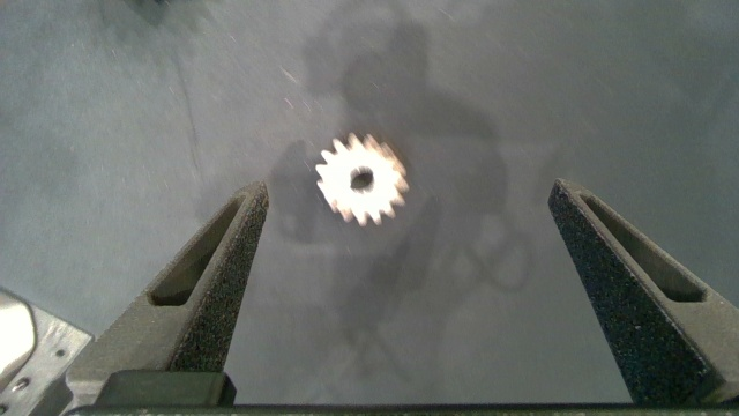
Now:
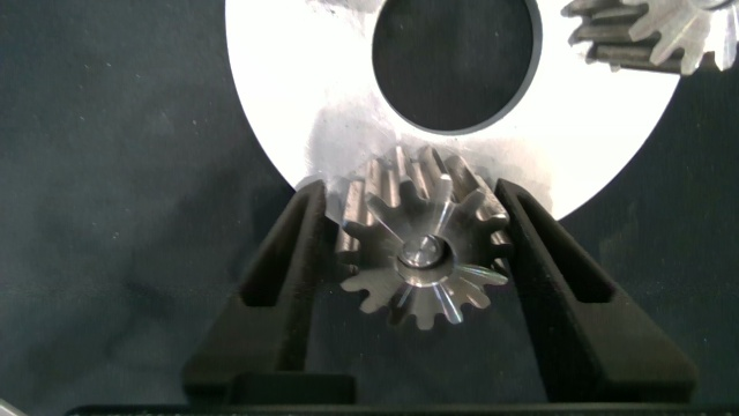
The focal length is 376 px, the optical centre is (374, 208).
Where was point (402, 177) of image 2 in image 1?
moved
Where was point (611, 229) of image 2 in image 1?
out of view
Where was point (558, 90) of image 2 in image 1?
out of view
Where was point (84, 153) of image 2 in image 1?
out of view
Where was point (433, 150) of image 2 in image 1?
moved
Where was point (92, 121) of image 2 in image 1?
out of view
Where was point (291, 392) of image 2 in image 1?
on the gripper
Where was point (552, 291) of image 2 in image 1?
on the gripper
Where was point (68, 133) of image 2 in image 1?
out of view
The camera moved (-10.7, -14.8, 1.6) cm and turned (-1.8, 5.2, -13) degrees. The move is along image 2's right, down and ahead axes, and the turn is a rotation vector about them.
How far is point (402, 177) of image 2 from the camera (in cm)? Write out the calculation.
In image 1: it moved, so can't triangulate
Depth by eye ≈ 10.3 cm
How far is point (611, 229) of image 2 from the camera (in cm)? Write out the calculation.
In image 1: out of view, so can't triangulate
Depth by eye ≈ 14.0 cm
